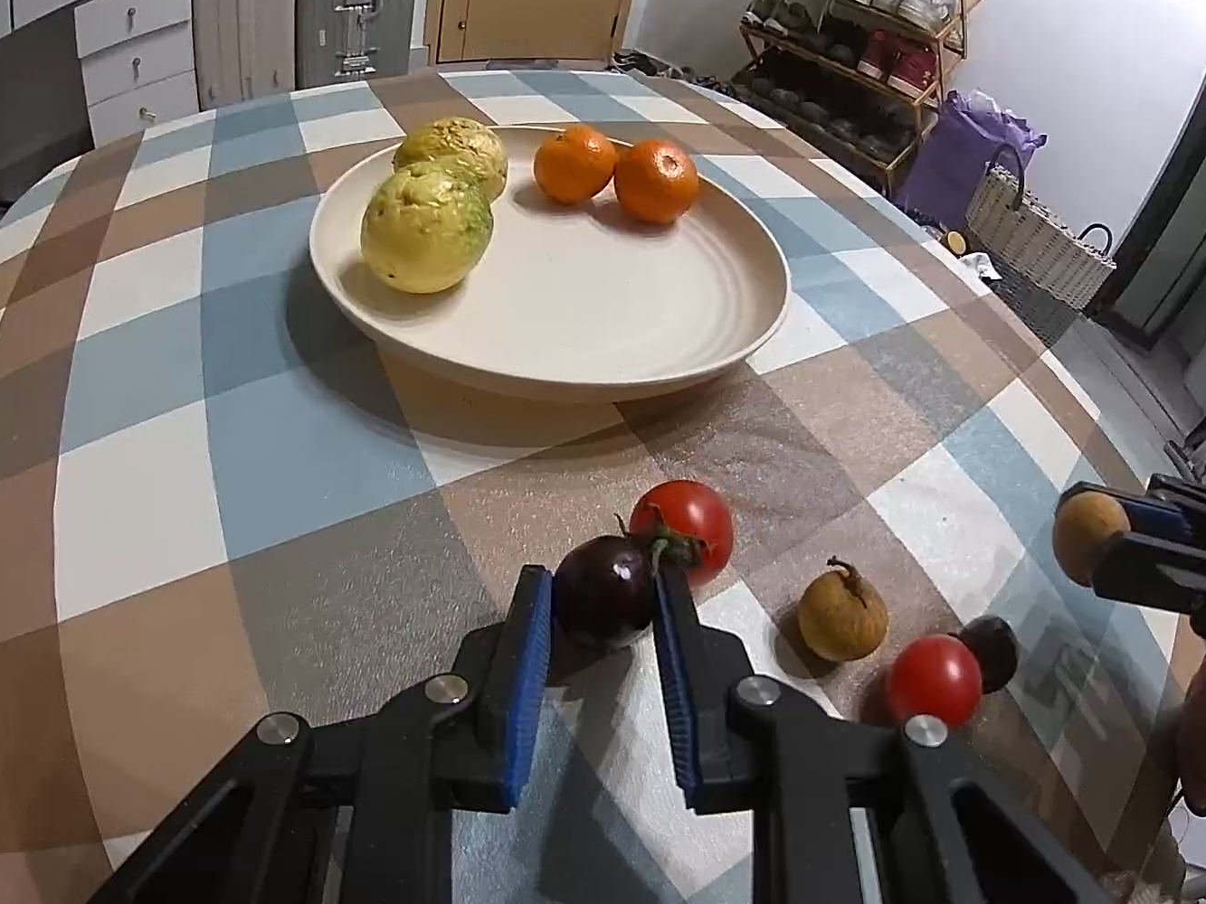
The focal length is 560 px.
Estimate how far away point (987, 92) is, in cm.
111.5
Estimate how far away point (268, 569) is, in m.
0.128
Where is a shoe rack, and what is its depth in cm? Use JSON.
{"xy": [951, 42], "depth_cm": 104.1}
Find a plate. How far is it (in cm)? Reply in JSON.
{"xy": [584, 303], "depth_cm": 21.7}
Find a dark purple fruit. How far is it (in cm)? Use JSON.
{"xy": [604, 580], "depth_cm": 11.9}
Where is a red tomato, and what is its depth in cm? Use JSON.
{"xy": [689, 514], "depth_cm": 13.4}
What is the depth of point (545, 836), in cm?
10.3
